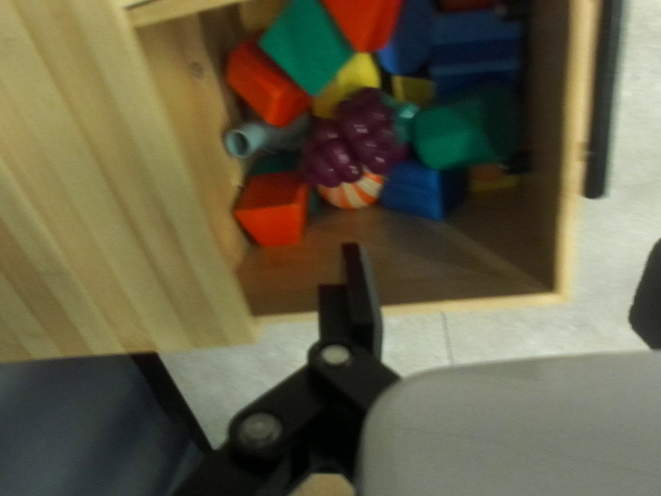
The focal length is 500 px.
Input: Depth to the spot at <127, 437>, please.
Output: It's 0.656 m away.
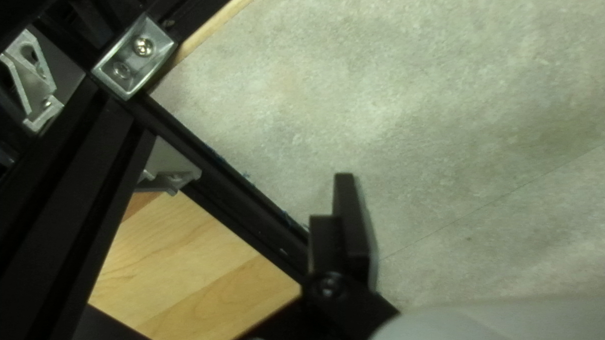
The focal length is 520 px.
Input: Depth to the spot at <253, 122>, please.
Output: It's 0.258 m away.
